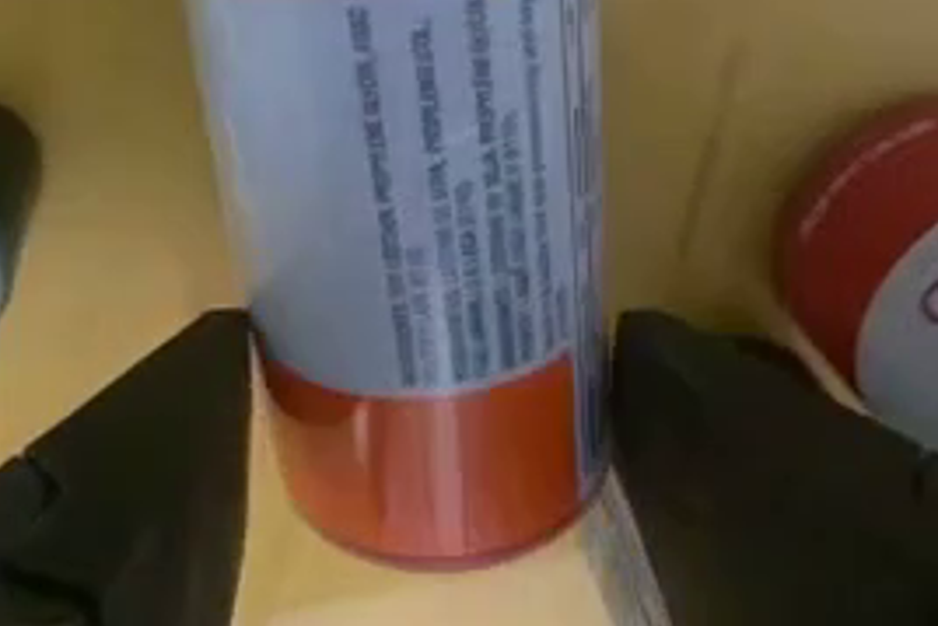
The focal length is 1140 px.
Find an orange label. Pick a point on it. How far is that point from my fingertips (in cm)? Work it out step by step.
Where the fingertips would meet: at (436, 351), depth ≈ 10.9 cm
Orange label: at (393, 47), depth ≈ 7.7 cm
Forward = object depth - fingertip depth = 7.7 - 10.9 = -3.2 cm
Right of the fingertips ≈ -0.6 cm
Down from the fingertips ≈ -2.6 cm
Distance = √(forward² + right² + down²) = √((-3.2)² + (-0.6)² + (-2.6)²) = 4.2 cm
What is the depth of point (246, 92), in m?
0.083
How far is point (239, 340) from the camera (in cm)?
9.9
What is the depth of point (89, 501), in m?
0.069
